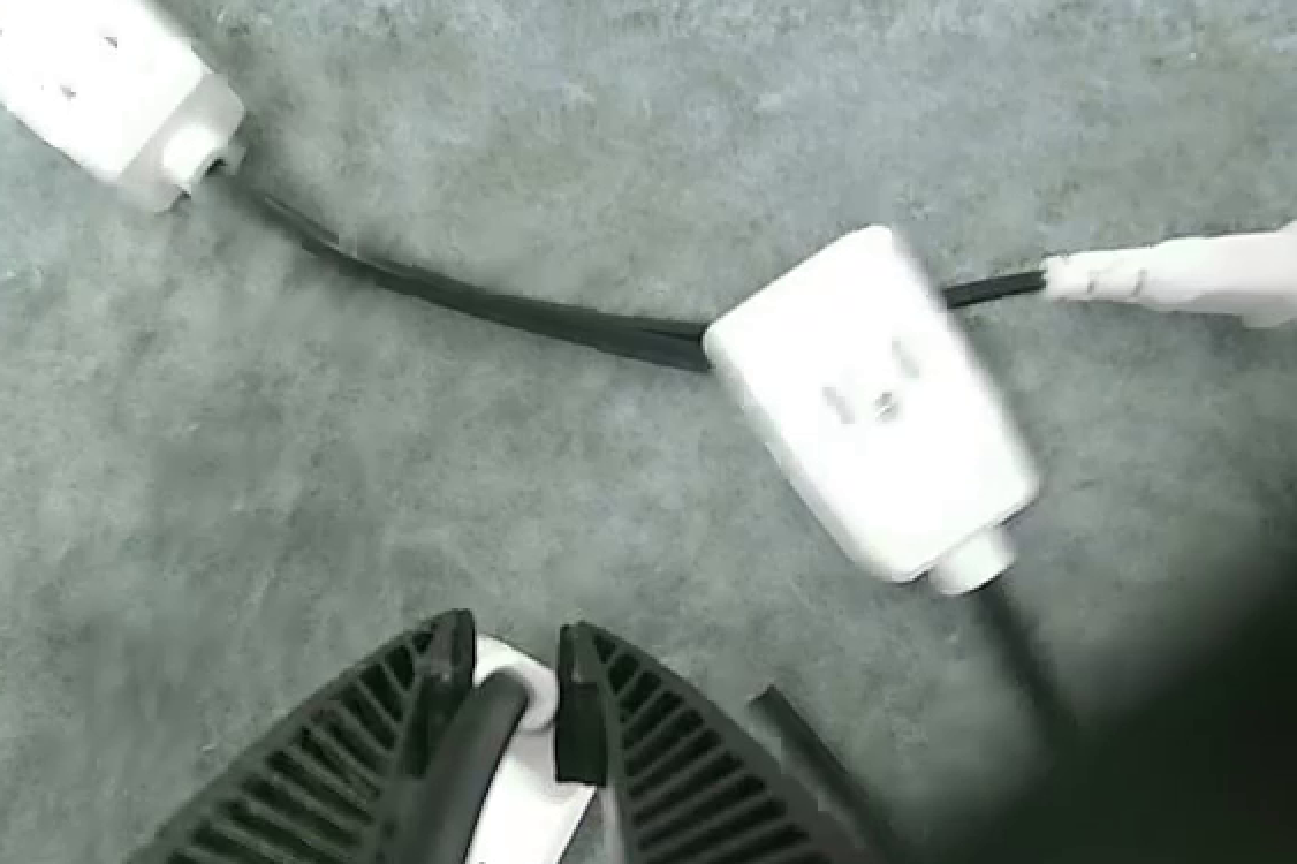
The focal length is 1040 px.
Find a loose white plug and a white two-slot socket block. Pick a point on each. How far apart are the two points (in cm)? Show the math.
Loose white plug: pixel (1180, 275), depth: about 16.7 cm
White two-slot socket block: pixel (86, 51), depth: about 18.4 cm
Gap in the image plane: about 18.8 cm
Depth gap = 18.4 - 16.7 = 1.7 cm
Straight-line distance = sqrt(gap in the image plane^2 + depth gap^2) = sqrt(18.8^2 + 1.7^2) = 18.9 cm
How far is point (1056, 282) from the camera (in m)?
0.175
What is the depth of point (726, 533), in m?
0.178
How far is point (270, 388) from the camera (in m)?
0.190
